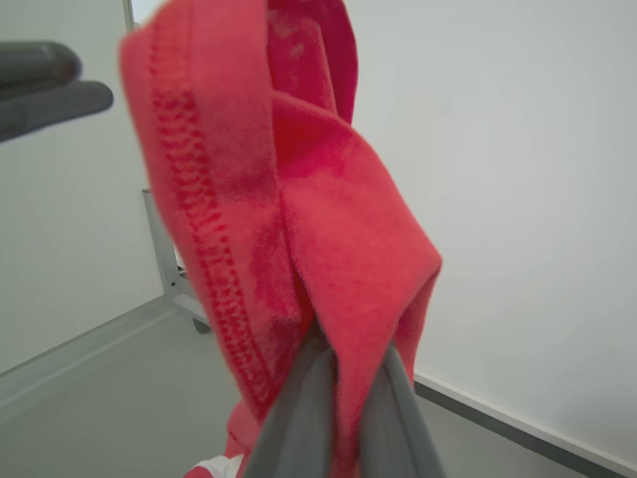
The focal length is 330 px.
Query: What is the depth value of the point at x=448, y=247?
a. 2.64 m
b. 1.25 m
c. 5.56 m
d. 0.59 m
Result: d.
Query: What is the true 3D distance from the point at x=519, y=409 to the point at x=53, y=380?
a. 1.02 m
b. 0.30 m
c. 0.56 m
Result: a.
Query: What's the distance from my viewpoint to the point at x=11, y=427?
a. 0.99 m
b. 0.69 m
Result: b.
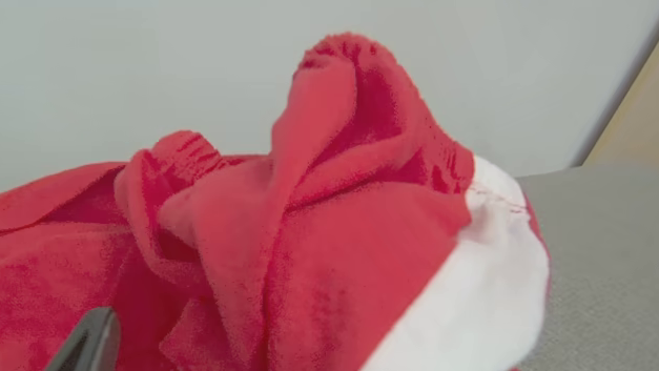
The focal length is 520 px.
Query: What is the depth value of the point at x=3, y=68?
a. 0.38 m
b. 0.09 m
c. 0.19 m
Result: a.
Query: What is the true 3D distance from the point at x=3, y=235 to the point at x=3, y=68?
a. 0.54 m
b. 0.89 m
c. 0.20 m
d. 0.33 m
Result: d.
Query: What's the distance from my viewpoint to the point at x=124, y=44?
a. 0.25 m
b. 0.44 m
c. 0.14 m
d. 0.08 m
Result: b.
